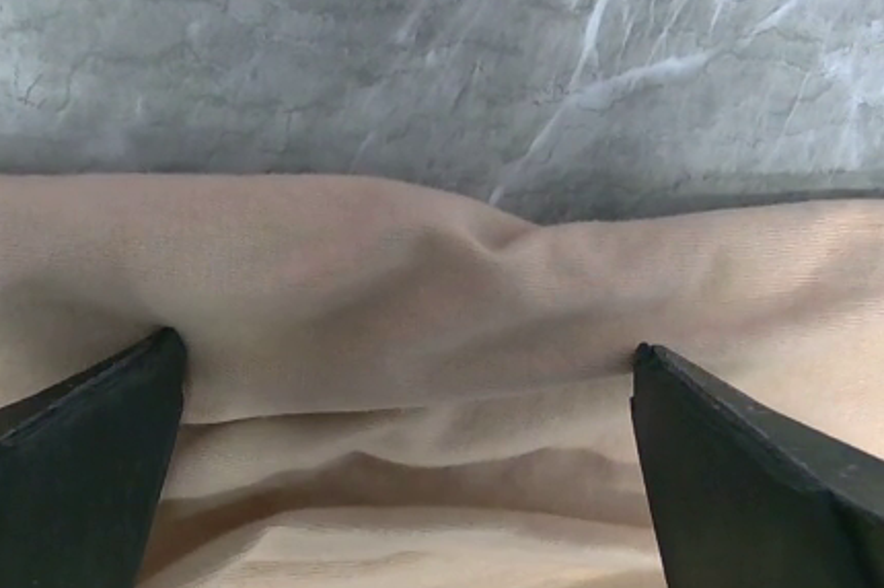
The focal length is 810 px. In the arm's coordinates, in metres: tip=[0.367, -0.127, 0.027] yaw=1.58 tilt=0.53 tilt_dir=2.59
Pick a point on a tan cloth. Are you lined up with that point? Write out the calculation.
Tan cloth: pixel (401, 560)
Going straight down, the gripper lands at: (399, 347)
Error right in the picture ≈ 0.001 m
Error up in the picture ≈ -0.060 m
Picture right, in the arm's axes = (cos(yaw), sin(yaw)) = (cos(1.58), sin(1.58)) = (-0.009, 1.000)
Picture up, in the arm's axes = (-sin(yaw), cos(yaw)) = (-1.000, -0.009)
Move = error right × picture right + error up × picture up = 0.001 × (-0.009, 1.000) + (-0.060) × (-1.000, -0.009) = (0.060, 0.002) m
Goal = tip + move = (0.367, -0.127) + (0.060, 0.002) = (0.427, -0.125) m
Length of the move = √(0.060² + 0.002²) = 0.060 m
Lined up (within 0.02 m)? 0.060 ≥ 0.02, so no
